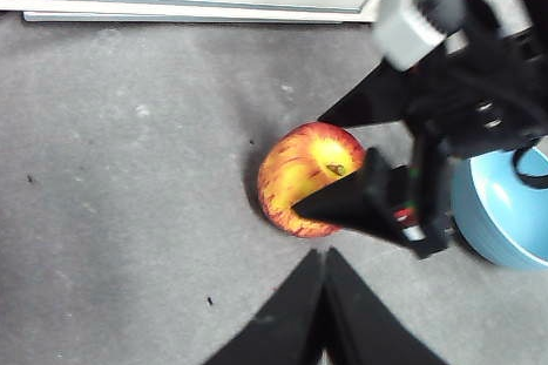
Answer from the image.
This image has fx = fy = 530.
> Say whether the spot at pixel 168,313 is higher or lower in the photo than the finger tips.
lower
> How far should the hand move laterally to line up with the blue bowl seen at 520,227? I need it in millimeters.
right by 174 mm
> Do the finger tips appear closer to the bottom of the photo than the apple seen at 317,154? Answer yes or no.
yes
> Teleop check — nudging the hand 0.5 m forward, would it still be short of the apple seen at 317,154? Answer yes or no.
no
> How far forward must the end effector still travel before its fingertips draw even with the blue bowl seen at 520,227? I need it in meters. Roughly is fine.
around 0.31 m
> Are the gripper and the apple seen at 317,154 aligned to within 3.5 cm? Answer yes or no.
no
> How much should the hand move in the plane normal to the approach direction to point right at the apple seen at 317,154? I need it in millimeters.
left by 5 mm, down by 59 mm
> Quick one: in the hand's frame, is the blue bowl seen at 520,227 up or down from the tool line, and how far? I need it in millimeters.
down by 174 mm
